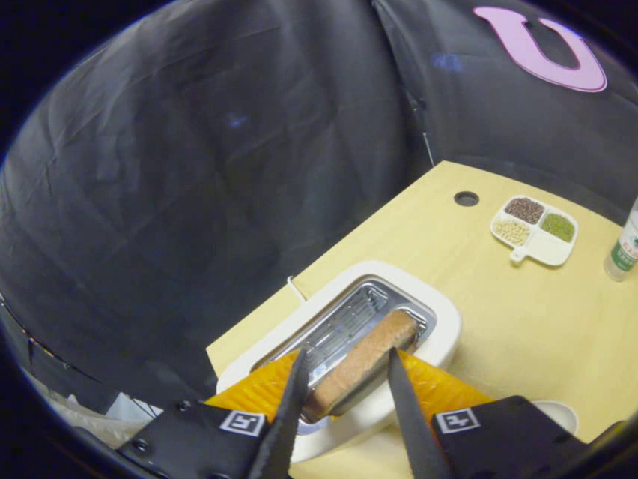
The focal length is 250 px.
<question>Tell me which of the spot at (287,89) and the spot at (381,170) is more distant from the lens. Tell me briefly.</question>
<answer>The spot at (381,170) is deeper.</answer>
<question>Let me know the depth of the spot at (491,126). (Unit: centimetres) Tell me briefly.</question>
<answer>Close to 43.9 cm.</answer>
<question>By what amount is the spot at (479,261) deeper than the spot at (528,310) (centimetres)? Tell me briefly.</question>
<answer>About 9.2 cm.</answer>
<question>What's the depth to the spot at (438,309) (centimetres)? Tell me briefly.</question>
<answer>13.1 cm, roughly.</answer>
<question>Determine the distance from the spot at (491,126) to the spot at (287,89). (Unit: centimetres) Tell me briefly.</question>
<answer>51.9 cm or so.</answer>
